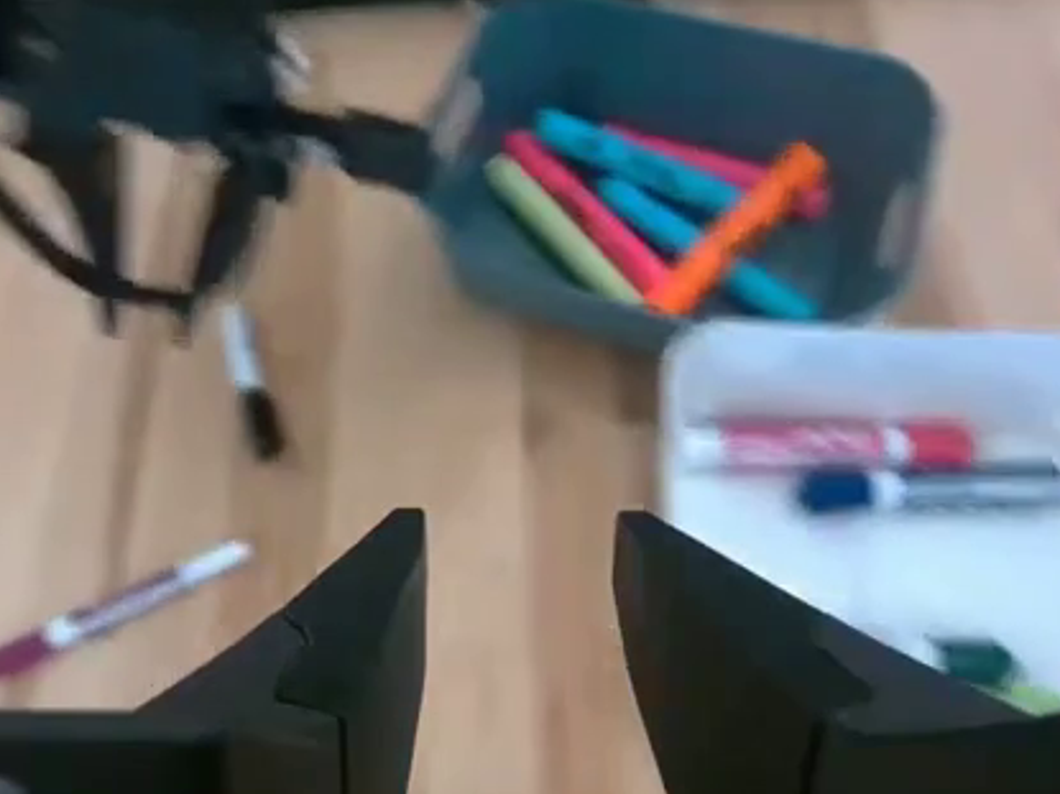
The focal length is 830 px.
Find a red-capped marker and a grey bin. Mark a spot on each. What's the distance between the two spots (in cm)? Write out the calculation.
Red-capped marker: pixel (736, 442), depth ≈ 34.5 cm
Grey bin: pixel (731, 88), depth ≈ 39.2 cm
Offset in the image plane ≈ 16.7 cm
Depth offset = 39.2 - 34.5 = 4.7 cm
Distance = √(offset in the image plane² + depth offset²) = √(16.7² + 4.7²) = 17.3 cm
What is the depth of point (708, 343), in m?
0.306
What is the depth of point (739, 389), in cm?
33.2
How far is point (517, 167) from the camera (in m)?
0.415
